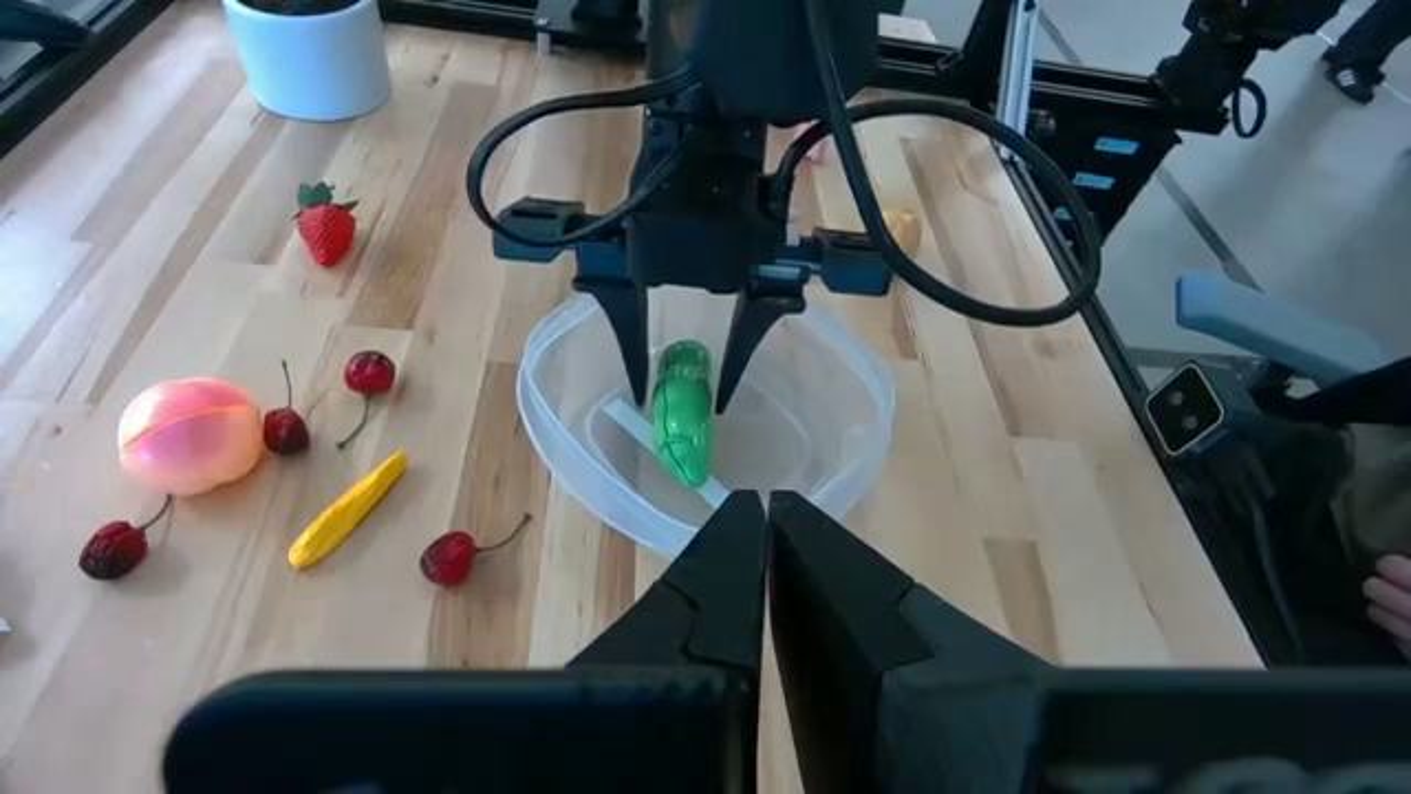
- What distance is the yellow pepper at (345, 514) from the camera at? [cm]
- Approx. 32.5 cm.
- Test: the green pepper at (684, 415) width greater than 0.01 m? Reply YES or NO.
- YES.
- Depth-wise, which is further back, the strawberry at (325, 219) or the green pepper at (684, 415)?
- The strawberry.
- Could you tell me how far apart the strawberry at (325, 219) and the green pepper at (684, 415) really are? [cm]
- Approx. 25.8 cm.
